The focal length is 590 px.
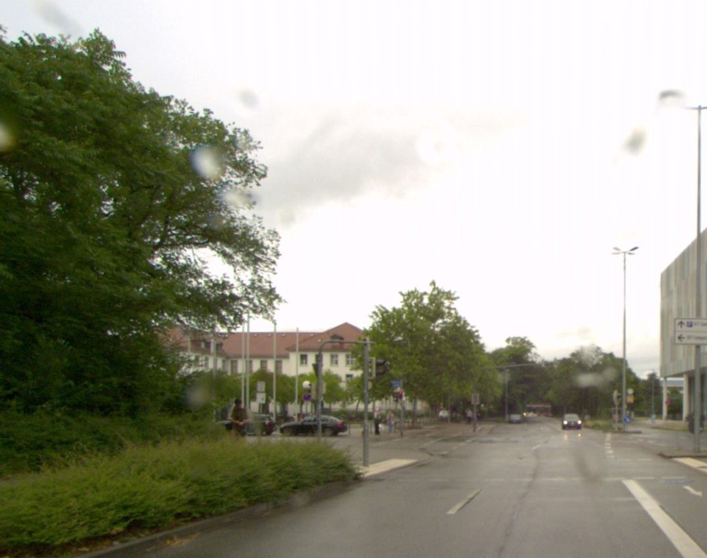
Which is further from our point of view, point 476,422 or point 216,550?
point 476,422

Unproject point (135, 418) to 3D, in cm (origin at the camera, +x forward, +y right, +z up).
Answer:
(2022, -633, -437)

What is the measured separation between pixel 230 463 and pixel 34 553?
142 inches

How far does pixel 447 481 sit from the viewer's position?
13.9 metres

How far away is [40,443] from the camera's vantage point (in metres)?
14.9

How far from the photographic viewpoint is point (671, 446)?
23426 mm

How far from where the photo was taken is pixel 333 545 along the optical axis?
7488 mm

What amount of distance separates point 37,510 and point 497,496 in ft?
23.5

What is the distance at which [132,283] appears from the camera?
2213cm

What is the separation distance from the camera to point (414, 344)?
160 ft

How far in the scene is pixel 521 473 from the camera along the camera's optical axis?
15168 mm

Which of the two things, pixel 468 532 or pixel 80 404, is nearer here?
pixel 468 532

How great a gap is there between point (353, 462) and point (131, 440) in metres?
6.73

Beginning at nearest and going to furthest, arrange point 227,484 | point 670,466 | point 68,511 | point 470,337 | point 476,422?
point 68,511
point 227,484
point 670,466
point 470,337
point 476,422

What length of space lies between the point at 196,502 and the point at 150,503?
34.4 inches

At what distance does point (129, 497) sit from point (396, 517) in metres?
3.68

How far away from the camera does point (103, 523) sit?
7.40 meters

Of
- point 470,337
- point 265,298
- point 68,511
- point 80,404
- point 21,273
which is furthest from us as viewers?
point 470,337

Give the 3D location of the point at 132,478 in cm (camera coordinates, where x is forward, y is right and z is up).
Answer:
(841, -275, -262)

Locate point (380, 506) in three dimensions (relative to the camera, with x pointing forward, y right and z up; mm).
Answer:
(10511, 462, -4053)

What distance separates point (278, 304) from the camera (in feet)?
109

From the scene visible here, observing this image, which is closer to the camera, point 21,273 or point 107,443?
point 107,443

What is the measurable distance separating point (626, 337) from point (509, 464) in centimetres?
2976
